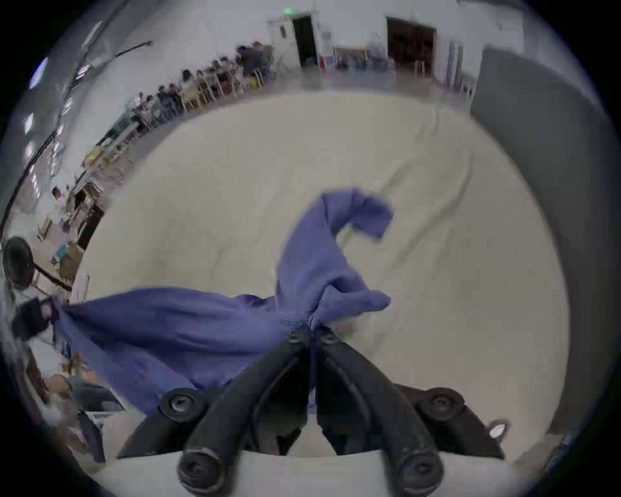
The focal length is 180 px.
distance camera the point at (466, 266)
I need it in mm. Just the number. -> 257
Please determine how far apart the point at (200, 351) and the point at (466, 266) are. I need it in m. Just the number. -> 0.433
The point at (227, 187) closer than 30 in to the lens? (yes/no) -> Yes.
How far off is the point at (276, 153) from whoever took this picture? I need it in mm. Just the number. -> 471
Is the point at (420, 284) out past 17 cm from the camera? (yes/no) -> Yes.
